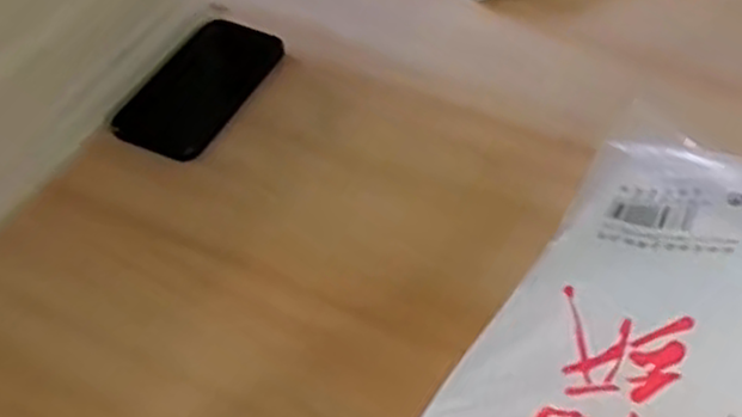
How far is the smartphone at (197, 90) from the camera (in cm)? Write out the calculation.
Edges: (257, 29), (142, 148)
Real span across the view ≈ 13.4 cm
Span in pixels = √((257 - 142)² + (148 - 29)²) = 165 px
Focal length ≈ 890 px
Distance = focal length × real span / span in pixels = 890 × 13.4 / 165 = 72.3 cm
